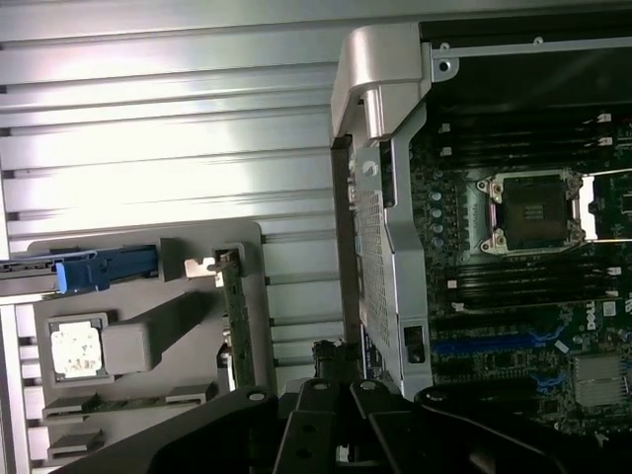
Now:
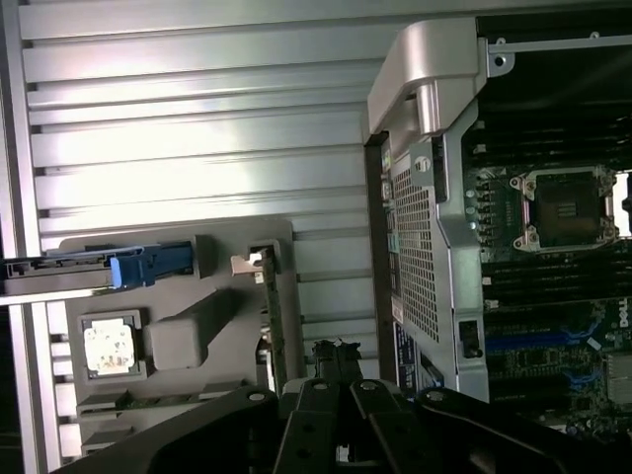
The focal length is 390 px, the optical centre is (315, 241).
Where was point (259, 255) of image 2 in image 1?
[214, 259]
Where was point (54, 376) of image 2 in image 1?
[23, 379]
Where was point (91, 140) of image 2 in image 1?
[60, 143]
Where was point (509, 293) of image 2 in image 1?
[475, 296]
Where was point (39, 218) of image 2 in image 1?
[8, 221]
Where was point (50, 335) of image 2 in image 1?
[19, 338]
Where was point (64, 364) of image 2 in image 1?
[33, 367]
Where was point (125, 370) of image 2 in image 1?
[93, 373]
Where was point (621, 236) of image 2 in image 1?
[588, 239]
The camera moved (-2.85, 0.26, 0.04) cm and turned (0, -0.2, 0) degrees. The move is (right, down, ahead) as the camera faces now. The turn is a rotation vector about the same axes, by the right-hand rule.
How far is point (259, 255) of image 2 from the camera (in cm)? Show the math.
Same point in image 1: (214, 259)
Lens distortion: small
Without the rotation = (214, 259) rotated by (0, 0.2, 0) degrees = (215, 259)
Parallax in x = 215 − 259 = -44 px
Pixels from centre = 215 − 315 = -100 px
Depth = (focal length × move right − pixels from centre × move ahead) / parallax = (390 × (-2.85) − (-100) × 0.04) / (-44) = (-1111.5 − (-4)) / (-44) = -1107.5 / (-44) = 25.2 cm
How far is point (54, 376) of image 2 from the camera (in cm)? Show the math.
Same point in image 1: (23, 379)
Lens distortion: small
Without the rotation = (23, 379) rotated by (0, 0.2, 0) degrees = (25, 379)
Parallax in x = 25 − 54 = -29 px
Pixels from centre = 25 − 315 = -290 px
Depth = (focal length × move right − pixels from centre × move ahead) / parallax = (390 × (-2.85) − (-290) × 0.04) / (-29) = (-1111.5 − (-11.6)) / (-29) = -1099.9 / (-29) = 37.9 cm
